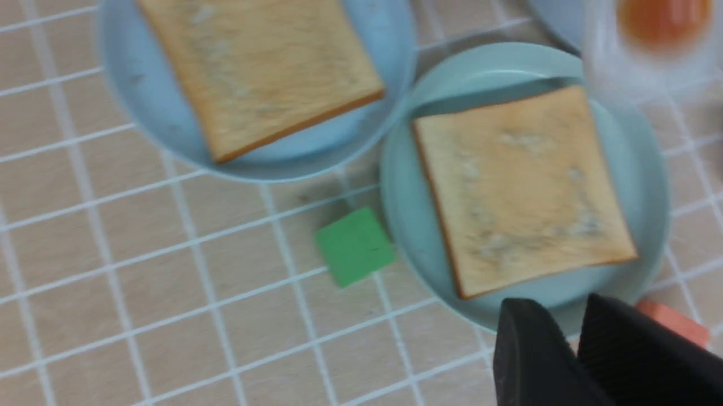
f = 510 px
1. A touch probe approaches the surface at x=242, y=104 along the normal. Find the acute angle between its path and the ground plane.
87 deg
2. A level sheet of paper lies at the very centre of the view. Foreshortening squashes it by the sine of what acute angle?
78 deg
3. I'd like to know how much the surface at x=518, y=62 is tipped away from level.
52 deg
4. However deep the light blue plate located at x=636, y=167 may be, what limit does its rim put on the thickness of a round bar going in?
17.8 centimetres
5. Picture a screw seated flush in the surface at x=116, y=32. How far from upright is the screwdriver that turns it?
51 deg
